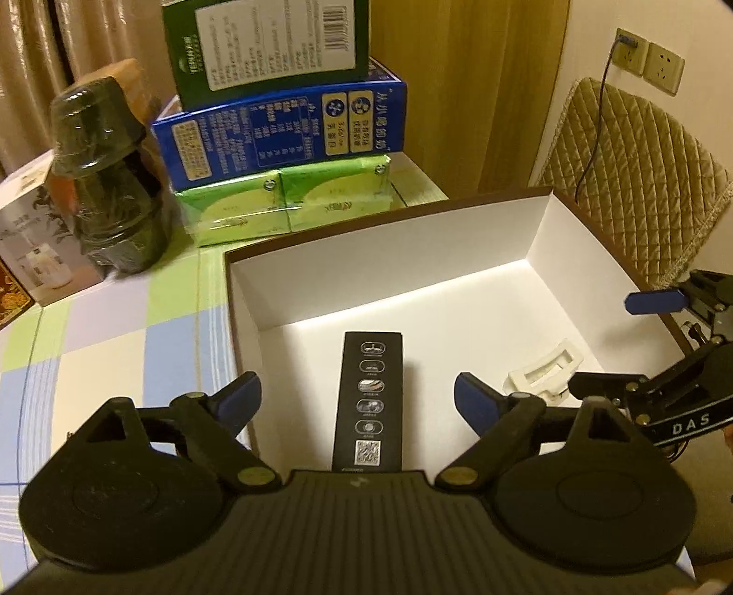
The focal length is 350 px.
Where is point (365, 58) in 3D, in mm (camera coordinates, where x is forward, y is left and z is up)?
(295, -1, 245)

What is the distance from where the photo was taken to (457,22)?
1.501ft

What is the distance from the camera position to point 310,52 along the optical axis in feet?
0.91

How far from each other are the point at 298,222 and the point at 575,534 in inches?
16.47

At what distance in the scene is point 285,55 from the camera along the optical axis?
0.895 ft

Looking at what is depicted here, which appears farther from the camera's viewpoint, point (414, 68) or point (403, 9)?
point (414, 68)

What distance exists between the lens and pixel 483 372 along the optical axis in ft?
1.04

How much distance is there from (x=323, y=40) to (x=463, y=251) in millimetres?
262

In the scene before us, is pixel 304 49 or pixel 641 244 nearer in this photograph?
pixel 304 49

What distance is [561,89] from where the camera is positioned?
63.0cm

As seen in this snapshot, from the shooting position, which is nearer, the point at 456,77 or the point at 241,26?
the point at 241,26

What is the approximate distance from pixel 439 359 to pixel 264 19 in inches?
14.63

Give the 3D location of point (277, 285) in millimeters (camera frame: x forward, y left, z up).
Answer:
(302, 79, 10)

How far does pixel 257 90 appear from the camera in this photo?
294 mm

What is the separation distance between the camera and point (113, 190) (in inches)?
11.95

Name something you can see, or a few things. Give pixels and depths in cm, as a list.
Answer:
- black carton (369,396): 22.4 cm
- box stand stacked cartons (282,132): 33.3 cm
- quilted chair (634,182): 50.6 cm
- white hair clip (543,369): 29.0 cm
- dark wrapped jar (109,182): 29.6 cm
- brown cardboard box (389,215): 28.6 cm

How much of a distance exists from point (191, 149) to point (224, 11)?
0.15 meters

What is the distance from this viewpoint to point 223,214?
1.260 feet
